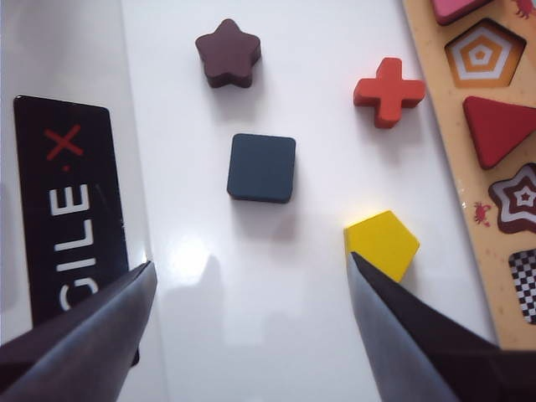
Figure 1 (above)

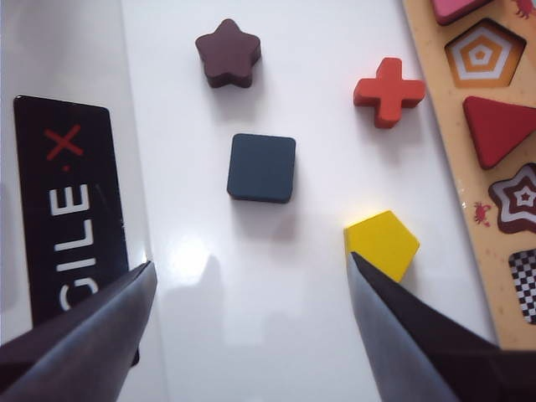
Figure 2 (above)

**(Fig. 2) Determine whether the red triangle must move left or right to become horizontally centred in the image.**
left

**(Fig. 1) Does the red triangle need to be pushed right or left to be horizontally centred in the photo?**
left

